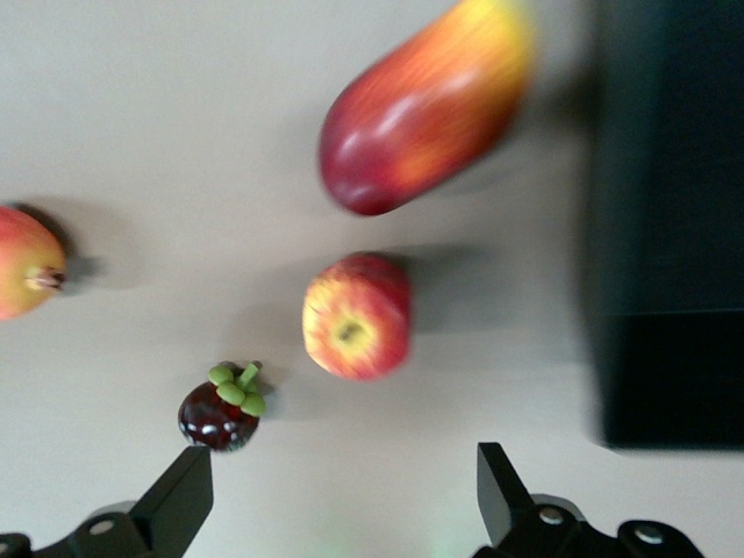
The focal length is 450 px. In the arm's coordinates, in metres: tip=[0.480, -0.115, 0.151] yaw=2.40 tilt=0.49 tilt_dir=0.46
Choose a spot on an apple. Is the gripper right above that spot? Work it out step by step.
Apple: pixel (357, 317)
Going straight down, the gripper lands at: (394, 289)
Error right in the image ≈ -0.018 m
Error up in the image ≈ -0.008 m
Image right, in the arm's axes = (cos(yaw), sin(yaw)) = (cos(2.40), sin(2.40)) = (-0.737, 0.675)
Image up, in the arm's axes = (-sin(yaw), cos(yaw)) = (-0.675, -0.737)
Move = error right · image right + error up · image up = -0.018 · (-0.737, 0.675) + (-0.008) · (-0.675, -0.737) = (0.019, -0.006) m
New position = tip + move = (0.480, -0.115) + (0.019, -0.006) = (0.499, -0.121) m
Length of the move = √(0.019² + (-0.006)²) = 0.01992 m
Lined up (within 0.02 m)? 0.01992 < 0.02, so yes
